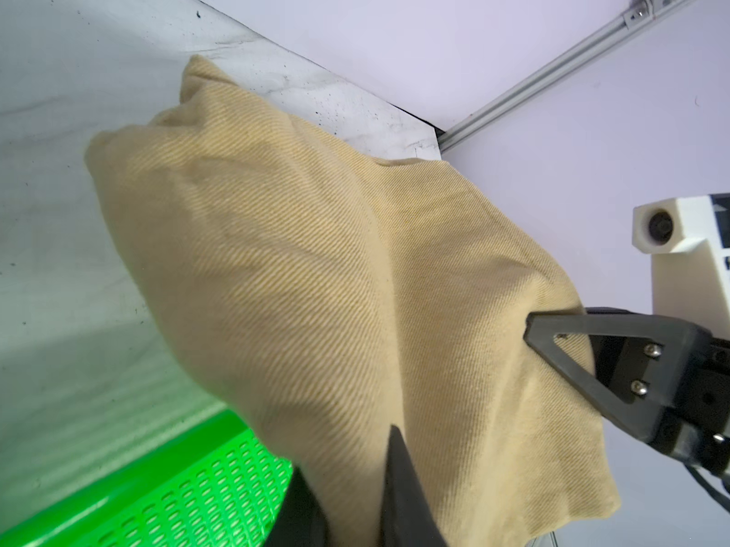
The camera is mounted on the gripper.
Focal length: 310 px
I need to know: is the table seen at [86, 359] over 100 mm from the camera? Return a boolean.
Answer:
true
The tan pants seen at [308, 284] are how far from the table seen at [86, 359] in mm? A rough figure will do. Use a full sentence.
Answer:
Measured point to point, the table seen at [86, 359] and the tan pants seen at [308, 284] are 220 mm apart.
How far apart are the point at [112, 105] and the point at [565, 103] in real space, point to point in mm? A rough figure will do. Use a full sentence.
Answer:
The distance from the point at [112, 105] to the point at [565, 103] is 702 mm.
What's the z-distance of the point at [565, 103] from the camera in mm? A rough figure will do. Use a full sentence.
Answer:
The camera's distance to the point at [565, 103] comes out to 583 mm.
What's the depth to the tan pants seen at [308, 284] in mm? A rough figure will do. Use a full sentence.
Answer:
Seen from the camera, the tan pants seen at [308, 284] lie at a depth of 90 mm.
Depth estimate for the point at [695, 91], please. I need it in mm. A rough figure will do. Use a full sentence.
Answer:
The distance from the camera to the point at [695, 91] is 465 mm.
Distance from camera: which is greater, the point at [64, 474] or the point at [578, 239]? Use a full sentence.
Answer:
As for the point at [64, 474] and the point at [578, 239], the farther away is the point at [578, 239].
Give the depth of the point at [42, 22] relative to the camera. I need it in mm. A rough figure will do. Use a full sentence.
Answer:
Along the camera's viewing axis, the point at [42, 22] is 235 mm out.
